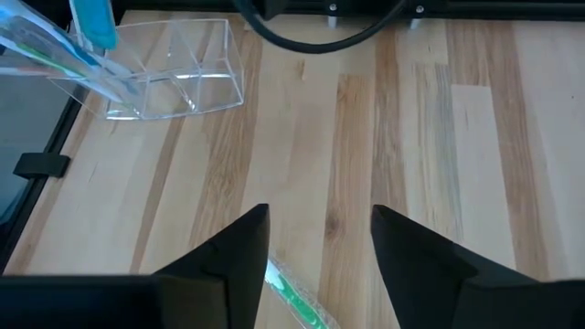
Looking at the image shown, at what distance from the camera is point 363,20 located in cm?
39.2

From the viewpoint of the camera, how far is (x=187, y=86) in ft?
1.225

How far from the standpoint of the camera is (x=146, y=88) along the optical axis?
37.6 cm

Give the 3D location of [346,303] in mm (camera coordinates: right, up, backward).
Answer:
(49, -123, -264)

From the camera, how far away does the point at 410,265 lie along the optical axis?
0.252ft

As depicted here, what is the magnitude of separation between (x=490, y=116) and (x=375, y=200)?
0.164 m

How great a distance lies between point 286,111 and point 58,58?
224 millimetres

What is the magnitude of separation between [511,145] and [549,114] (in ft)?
0.199

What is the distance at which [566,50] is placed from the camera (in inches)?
13.75

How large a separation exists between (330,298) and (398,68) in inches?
10.73

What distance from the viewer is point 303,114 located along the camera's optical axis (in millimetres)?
345

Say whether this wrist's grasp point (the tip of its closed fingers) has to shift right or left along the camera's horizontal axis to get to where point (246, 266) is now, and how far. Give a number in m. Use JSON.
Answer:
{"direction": "left", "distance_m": 0.022}

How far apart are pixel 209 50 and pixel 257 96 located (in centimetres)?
10.3

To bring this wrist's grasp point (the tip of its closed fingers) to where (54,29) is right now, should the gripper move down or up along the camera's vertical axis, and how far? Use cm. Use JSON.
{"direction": "up", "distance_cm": 12.6}

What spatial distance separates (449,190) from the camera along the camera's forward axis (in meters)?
0.297

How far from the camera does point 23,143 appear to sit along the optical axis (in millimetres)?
358

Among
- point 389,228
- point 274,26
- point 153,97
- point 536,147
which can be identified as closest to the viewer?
point 389,228

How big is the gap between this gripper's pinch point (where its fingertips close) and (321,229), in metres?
0.189

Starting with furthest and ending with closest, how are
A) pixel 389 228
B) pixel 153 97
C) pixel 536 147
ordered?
1. pixel 153 97
2. pixel 536 147
3. pixel 389 228

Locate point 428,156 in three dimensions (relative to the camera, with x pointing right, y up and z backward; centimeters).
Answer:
(14.4, 1.0, -31.3)

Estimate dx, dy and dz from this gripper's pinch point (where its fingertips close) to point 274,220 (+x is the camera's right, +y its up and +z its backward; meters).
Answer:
(-0.028, -0.037, -0.190)

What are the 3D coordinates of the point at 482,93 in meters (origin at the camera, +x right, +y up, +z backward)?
(0.217, 0.082, -0.336)

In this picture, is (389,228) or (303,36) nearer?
(389,228)

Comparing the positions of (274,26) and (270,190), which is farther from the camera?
(274,26)

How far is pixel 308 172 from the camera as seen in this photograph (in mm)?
316

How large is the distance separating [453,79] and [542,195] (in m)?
0.154

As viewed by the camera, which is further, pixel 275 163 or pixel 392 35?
pixel 392 35
